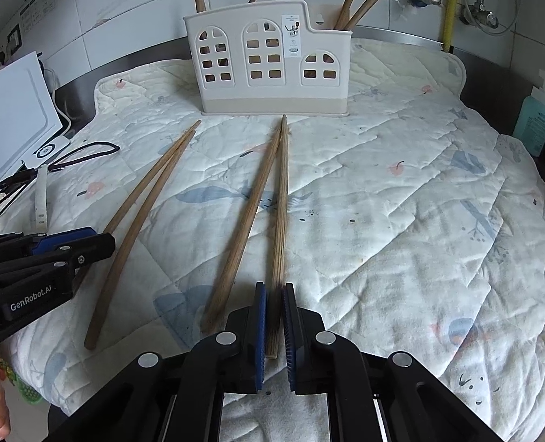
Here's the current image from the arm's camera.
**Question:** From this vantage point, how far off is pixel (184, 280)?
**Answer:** 13.5 centimeters.

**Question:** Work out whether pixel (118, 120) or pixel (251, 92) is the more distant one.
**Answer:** Pixel (118, 120).

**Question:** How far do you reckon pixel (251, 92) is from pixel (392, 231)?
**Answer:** 22.7 centimeters.

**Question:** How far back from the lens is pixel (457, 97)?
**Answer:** 35.6 centimeters.

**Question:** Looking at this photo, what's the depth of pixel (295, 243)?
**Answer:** 14.7 centimeters.

